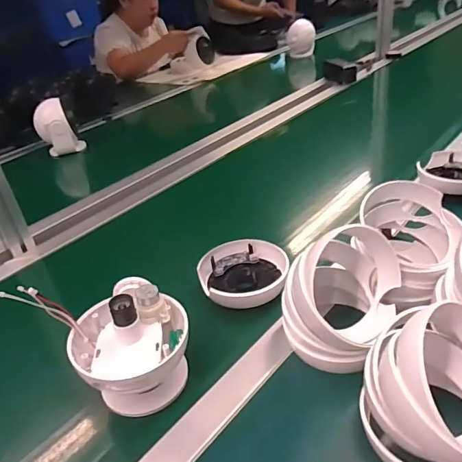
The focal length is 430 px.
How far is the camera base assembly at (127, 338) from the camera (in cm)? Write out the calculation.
Endpoints: (92, 306), (176, 398)
Real span: about 12.9 cm
Span in the image = sqrt((176 - 92)^2 + (398 - 306)^2) = 125 px
Distance = focal length * real span / span in the image = 430 * 12.9 / 125 = 44.4 cm
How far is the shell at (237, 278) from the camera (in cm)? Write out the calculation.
Endpoints: (196, 269), (288, 269)
Real span: about 12.2 cm
Span in the image = 288 - 196 = 92 px
Distance = focal length * real span / span in the image = 430 * 12.2 / 92 = 57.0 cm
